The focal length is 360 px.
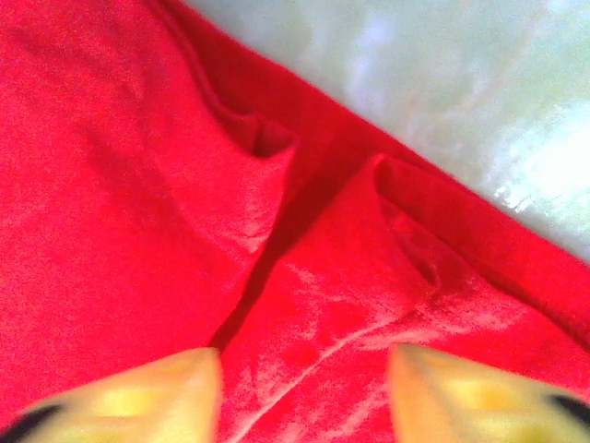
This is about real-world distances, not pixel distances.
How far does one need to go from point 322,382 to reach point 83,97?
0.111 m

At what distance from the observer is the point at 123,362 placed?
0.137m

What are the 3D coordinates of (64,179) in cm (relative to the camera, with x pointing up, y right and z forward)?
(1.3, -7.0, 10.6)

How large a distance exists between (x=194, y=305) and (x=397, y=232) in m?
0.070

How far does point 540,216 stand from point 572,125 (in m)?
0.022

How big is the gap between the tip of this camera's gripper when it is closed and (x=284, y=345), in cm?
1.1

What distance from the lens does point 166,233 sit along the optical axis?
10.9 cm

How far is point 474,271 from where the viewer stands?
88 millimetres

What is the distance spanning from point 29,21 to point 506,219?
126 mm

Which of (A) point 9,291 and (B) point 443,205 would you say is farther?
(A) point 9,291

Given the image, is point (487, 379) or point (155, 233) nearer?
point (487, 379)

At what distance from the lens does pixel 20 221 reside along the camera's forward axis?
118mm

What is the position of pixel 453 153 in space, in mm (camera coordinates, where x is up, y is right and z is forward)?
(16, 37, 84)

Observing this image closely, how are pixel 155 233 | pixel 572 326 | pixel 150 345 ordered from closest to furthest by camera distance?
pixel 572 326 → pixel 155 233 → pixel 150 345

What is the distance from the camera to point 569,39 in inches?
2.76

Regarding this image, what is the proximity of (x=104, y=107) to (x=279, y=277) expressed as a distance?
65mm

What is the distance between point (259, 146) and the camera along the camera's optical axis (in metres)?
0.088

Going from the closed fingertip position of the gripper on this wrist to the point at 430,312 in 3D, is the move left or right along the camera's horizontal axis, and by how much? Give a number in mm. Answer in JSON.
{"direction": "right", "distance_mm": 33}

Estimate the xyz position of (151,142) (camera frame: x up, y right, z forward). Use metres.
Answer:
(0.021, -0.038, 0.093)

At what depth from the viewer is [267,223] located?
0.305 ft

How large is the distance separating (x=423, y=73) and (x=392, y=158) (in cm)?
1.9

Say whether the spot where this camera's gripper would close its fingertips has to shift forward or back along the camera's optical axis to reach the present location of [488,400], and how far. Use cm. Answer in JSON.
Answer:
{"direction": "back", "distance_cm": 2.2}

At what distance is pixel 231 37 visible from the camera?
0.082m

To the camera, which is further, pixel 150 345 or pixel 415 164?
pixel 150 345

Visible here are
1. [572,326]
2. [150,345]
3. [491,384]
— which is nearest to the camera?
[491,384]

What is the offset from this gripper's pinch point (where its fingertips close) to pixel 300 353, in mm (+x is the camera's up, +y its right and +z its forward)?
(-1, -1, 9)

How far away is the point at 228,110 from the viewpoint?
87 millimetres
